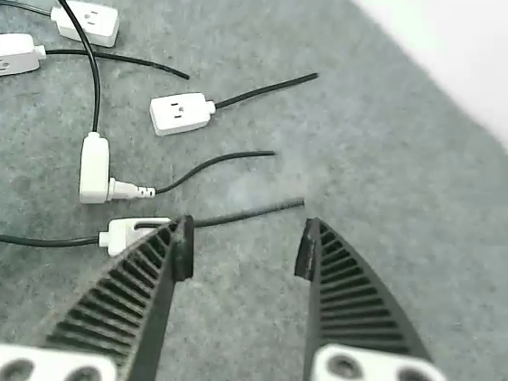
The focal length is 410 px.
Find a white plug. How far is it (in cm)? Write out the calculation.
Position in the image: (185, 112)
Edge pixels: (152, 118), (214, 107)
Span in the image = √((214 − 152)² + (118 − 107)²) = 63 px
True span ≈ 5.8 cm
Distance from the camera = focal length × true span ÷ span in the image = 410 × 5.8 ÷ 63 = 37.7 cm
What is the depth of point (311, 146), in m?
0.40
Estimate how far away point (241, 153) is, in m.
0.38
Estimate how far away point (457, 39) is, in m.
0.43
